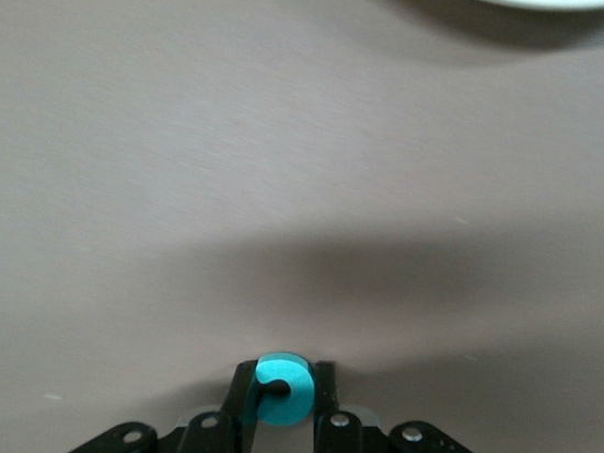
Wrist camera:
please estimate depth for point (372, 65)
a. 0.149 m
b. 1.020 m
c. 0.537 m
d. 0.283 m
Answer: a.
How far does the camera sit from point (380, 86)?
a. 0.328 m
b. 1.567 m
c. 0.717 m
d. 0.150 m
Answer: d.
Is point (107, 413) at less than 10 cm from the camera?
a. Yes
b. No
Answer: b.
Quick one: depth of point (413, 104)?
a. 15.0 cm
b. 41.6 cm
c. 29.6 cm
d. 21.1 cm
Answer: a.
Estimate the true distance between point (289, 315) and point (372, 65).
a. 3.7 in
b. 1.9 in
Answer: a.
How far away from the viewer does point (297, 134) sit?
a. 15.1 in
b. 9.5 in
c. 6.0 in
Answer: c.
